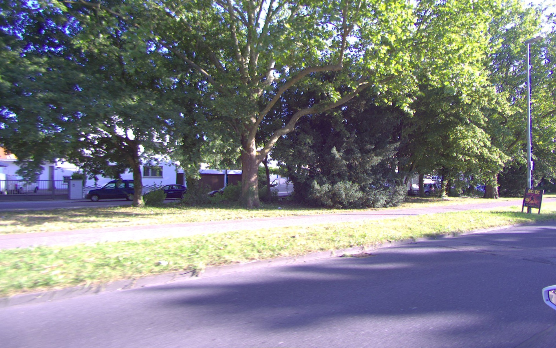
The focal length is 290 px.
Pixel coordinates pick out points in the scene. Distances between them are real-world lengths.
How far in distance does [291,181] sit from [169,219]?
10.8 m

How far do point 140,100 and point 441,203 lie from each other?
19.5m

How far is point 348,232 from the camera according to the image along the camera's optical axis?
7954 millimetres

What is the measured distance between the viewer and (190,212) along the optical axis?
42.1ft

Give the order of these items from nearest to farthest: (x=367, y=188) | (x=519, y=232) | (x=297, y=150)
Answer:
(x=519, y=232) → (x=367, y=188) → (x=297, y=150)

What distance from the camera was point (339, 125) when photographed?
17.4 m

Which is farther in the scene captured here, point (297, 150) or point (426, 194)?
point (426, 194)

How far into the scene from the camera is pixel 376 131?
18.5 m

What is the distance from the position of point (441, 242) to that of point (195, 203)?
1224 cm

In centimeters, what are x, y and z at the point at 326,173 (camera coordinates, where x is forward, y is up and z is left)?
(1781, 15, -291)

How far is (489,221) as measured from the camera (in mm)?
10980

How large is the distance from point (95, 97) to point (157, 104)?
7.81 ft

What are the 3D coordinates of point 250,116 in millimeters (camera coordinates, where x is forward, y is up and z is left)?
(15385, 3112, 1599)

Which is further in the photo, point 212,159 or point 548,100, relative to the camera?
point 548,100

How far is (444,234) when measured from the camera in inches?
348

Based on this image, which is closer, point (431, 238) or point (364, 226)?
point (431, 238)

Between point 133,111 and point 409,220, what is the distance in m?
11.5

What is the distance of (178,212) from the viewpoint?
1278 cm

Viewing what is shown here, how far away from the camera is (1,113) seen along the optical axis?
13026 mm

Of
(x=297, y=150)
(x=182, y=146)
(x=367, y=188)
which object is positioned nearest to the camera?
(x=182, y=146)

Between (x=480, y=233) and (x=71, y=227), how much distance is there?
512 inches

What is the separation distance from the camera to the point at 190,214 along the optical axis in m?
12.2

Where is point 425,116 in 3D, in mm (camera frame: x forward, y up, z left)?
(19416, 3901, -9925)
